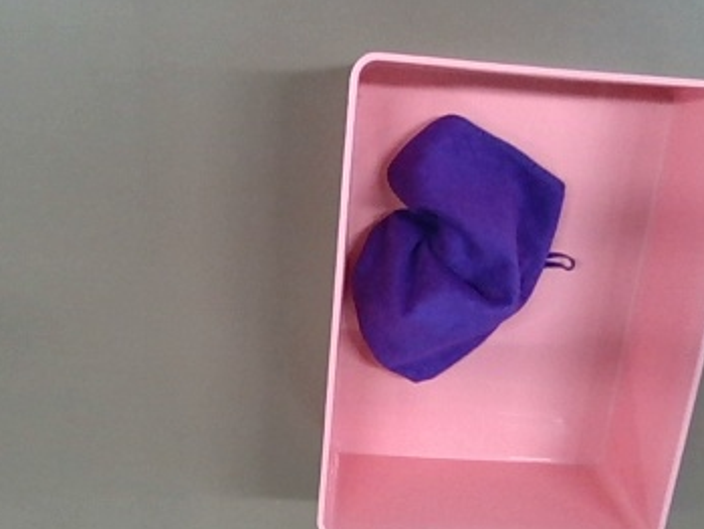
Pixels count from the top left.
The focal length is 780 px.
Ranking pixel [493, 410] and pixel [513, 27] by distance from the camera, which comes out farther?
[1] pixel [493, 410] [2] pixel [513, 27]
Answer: [1]
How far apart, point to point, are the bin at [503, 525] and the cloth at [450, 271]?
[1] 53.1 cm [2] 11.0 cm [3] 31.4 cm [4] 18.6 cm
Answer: [4]
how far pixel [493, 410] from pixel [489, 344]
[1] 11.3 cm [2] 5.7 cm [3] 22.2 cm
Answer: [2]
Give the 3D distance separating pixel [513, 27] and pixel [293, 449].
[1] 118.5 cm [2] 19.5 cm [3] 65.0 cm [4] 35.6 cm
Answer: [4]
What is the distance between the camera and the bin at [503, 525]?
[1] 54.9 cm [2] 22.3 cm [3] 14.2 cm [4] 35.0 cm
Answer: [1]
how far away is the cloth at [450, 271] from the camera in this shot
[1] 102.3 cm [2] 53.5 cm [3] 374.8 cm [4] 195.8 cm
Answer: [2]
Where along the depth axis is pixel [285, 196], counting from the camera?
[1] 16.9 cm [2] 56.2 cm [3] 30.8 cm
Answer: [2]
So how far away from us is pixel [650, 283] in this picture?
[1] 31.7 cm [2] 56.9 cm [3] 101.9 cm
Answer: [2]
